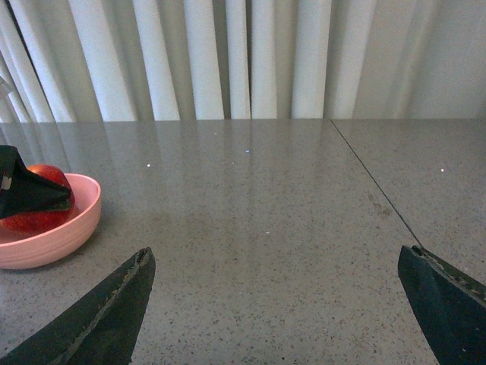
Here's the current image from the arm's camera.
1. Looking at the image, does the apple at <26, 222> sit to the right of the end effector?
Nope.
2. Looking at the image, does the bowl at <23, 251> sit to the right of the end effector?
Nope.
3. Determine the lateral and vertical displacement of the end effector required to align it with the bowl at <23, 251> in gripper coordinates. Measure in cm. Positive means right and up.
(-20.8, -11.7)
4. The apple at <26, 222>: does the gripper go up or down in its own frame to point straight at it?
down
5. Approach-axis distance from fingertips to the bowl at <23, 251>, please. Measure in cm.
12.9
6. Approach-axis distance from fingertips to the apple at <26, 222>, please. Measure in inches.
6.7
